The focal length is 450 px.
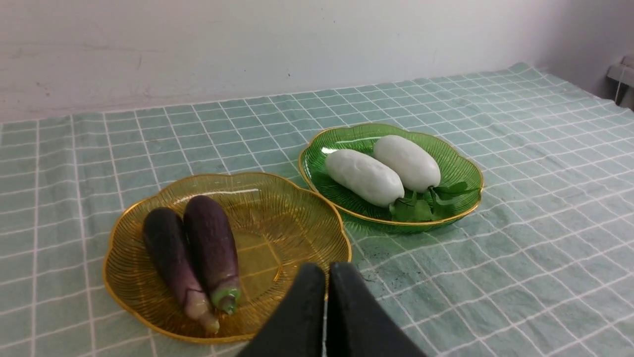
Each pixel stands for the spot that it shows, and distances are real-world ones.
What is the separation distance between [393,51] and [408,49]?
0.129 feet

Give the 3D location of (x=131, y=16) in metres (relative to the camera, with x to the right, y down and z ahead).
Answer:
(-0.288, -0.257, 0.690)

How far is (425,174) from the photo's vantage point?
603mm

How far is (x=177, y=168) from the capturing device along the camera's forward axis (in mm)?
634

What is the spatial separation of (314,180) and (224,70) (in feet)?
1.04

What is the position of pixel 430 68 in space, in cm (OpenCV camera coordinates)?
(25.0, -26.1, 100.9)

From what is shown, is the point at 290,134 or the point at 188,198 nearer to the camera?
the point at 188,198

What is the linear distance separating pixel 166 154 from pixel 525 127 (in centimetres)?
64.4

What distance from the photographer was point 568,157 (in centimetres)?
76.0

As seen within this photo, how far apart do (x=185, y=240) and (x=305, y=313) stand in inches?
16.00

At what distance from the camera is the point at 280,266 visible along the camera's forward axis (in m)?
0.49

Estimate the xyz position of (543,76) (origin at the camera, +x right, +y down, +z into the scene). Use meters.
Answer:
(0.540, -0.260, 1.085)

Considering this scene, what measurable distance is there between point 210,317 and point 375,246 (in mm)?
208

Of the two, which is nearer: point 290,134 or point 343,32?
point 290,134

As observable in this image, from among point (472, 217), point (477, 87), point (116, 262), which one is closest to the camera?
point (116, 262)

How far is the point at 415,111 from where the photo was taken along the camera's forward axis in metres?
0.87

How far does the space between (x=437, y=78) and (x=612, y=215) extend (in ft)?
1.64

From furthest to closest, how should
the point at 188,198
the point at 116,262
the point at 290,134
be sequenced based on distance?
the point at 290,134
the point at 188,198
the point at 116,262

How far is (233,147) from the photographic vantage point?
0.70 meters

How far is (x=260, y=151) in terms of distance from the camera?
691 millimetres

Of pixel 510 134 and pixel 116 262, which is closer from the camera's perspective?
pixel 116 262

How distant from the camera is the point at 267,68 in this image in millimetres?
838

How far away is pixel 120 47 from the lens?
708 millimetres
